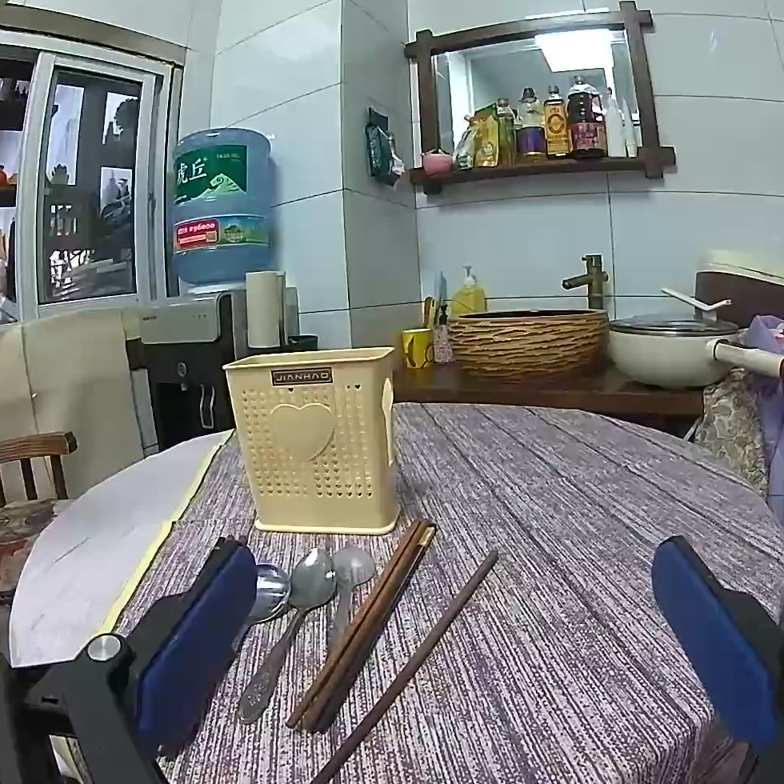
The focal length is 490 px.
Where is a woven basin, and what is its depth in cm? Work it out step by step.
Position in the image: (529, 341)
Endpoints: (528, 311), (530, 376)
Apparent size = sqrt((530 - 528)**2 + (376 - 311)**2) = 65 px
Actual size ~ 13.5 cm
Distance from the camera = focal length * actual size / apparent size = 490 * 13.5 / 65 = 101.8 cm
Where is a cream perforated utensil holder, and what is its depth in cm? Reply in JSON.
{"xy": [318, 437], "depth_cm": 39.5}
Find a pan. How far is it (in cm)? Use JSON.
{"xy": [677, 349], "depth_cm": 84.1}
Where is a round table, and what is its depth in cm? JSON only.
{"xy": [573, 525], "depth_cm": 40.9}
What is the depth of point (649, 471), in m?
0.51
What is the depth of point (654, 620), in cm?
26.8
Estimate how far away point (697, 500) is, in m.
0.43
